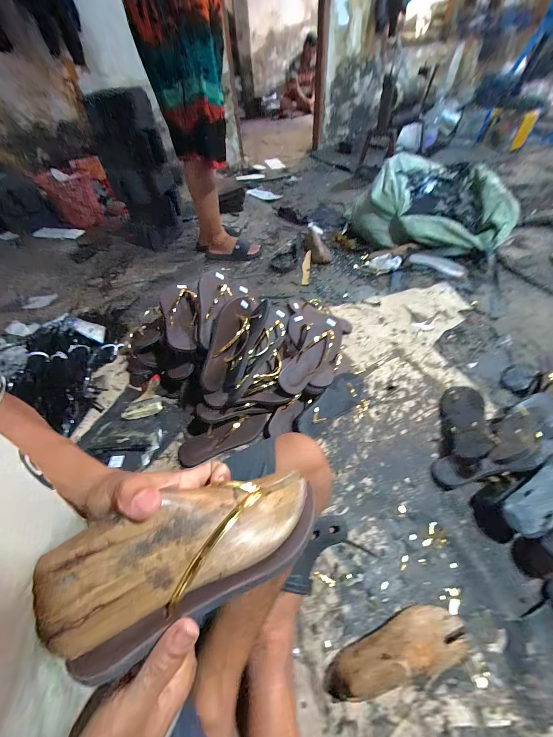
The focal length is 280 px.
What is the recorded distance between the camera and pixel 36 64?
1518 millimetres

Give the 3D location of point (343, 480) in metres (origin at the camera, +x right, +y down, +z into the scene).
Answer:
(0.152, 0.254, 0.627)

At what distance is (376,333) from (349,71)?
207.2 centimetres

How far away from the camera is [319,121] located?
204.9cm

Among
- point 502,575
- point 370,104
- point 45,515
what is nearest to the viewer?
point 45,515

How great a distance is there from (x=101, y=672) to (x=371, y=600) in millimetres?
469

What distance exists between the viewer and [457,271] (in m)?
1.143

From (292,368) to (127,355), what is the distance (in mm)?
561

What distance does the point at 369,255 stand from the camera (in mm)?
1252

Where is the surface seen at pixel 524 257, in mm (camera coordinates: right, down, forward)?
(1040, -466, 1157)

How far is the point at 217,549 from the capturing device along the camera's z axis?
0.760ft

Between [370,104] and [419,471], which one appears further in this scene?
[370,104]

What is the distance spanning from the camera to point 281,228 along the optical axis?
1.508 meters

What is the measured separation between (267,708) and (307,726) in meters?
0.118

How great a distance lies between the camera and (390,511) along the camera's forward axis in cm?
58.8

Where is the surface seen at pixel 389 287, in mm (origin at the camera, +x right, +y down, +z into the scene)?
(451, -325, 1107)

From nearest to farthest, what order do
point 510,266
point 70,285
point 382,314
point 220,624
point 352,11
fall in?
point 220,624
point 382,314
point 510,266
point 70,285
point 352,11

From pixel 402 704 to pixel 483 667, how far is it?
145 millimetres

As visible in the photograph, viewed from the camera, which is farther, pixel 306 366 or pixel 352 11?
pixel 352 11

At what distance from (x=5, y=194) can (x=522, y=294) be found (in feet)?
9.224

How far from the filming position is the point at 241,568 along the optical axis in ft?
0.769

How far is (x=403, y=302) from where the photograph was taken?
1.018 meters

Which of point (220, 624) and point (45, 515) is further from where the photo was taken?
point (220, 624)
